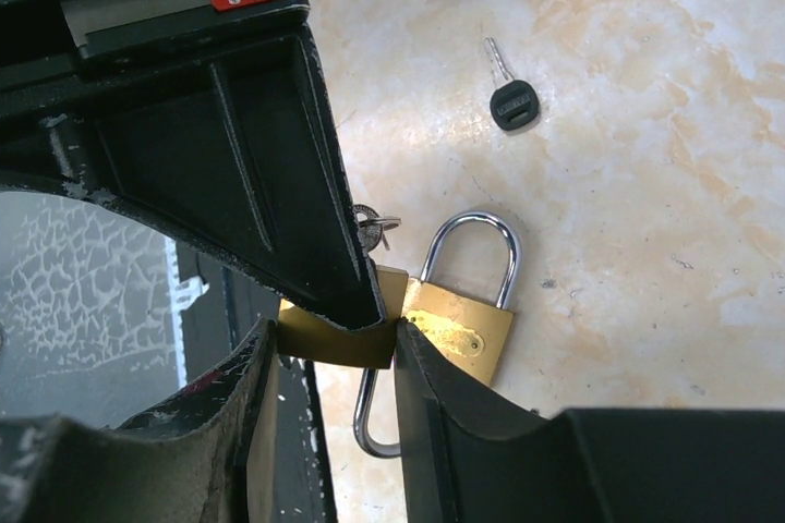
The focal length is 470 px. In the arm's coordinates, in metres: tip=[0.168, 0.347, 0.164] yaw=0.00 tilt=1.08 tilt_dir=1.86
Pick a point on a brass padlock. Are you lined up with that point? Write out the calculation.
Brass padlock: pixel (466, 326)
Where the gripper would land if it went straight down: (346, 329)
Gap right in the picture ~ 0.002 m
Gap up in the picture ~ 0.002 m
Picture right, in the arm's axes = (cos(yaw), sin(yaw)) = (cos(0.00), sin(0.00)) = (1.000, 0.000)
Picture up, in the arm's axes = (-sin(yaw), cos(yaw)) = (0.000, 1.000)
Move = gap right * picture right + gap up * picture up = 0.002 * (1.000, 0.000) + 0.002 * (0.000, 1.000) = (0.002, 0.002) m
Target = tip + move = (0.168, 0.347) + (0.002, 0.002) = (0.170, 0.349) m
Length of the move = sqrt(0.002**2 + 0.002**2) = 0.003 m
Lined up (within 0.02 m)? 0.003 < 0.02, so yes
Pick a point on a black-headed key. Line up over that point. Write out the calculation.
Black-headed key: pixel (514, 100)
Where the gripper would land if it went straight down: (346, 329)
Gap right in the picture ~ 0.033 m
Gap up in the picture ~ 0.133 m
Picture right, in the arm's axes = (cos(yaw), sin(yaw)) = (cos(0.00), sin(0.00)) = (1.000, 0.000)
Picture up, in the arm's axes = (-sin(yaw), cos(yaw)) = (0.000, 1.000)
Move = gap right * picture right + gap up * picture up = 0.033 * (1.000, 0.000) + 0.133 * (0.000, 1.000) = (0.033, 0.133) m
Target = tip + move = (0.168, 0.347) + (0.033, 0.133) = (0.201, 0.480) m
Length of the move = sqrt(0.033**2 + 0.133**2) = 0.137 m
Lined up already (within 0.02 m)? 0.137 >= 0.02, so no
